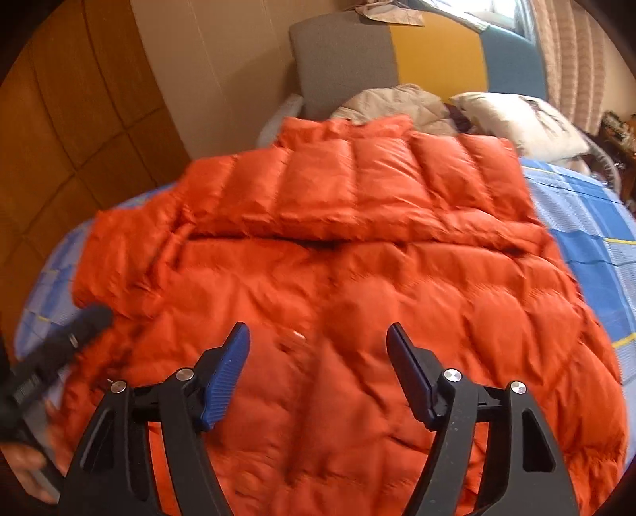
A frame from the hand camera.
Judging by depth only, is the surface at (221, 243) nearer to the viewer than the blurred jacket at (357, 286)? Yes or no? No.
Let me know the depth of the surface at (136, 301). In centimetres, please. 17.3 centimetres.
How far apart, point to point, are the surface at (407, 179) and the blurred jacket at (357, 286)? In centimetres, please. 12.1 centimetres.
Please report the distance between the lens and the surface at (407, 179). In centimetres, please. 21.2 centimetres.
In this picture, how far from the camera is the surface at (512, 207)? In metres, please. 0.178 metres.
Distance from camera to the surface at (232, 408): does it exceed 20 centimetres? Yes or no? No.
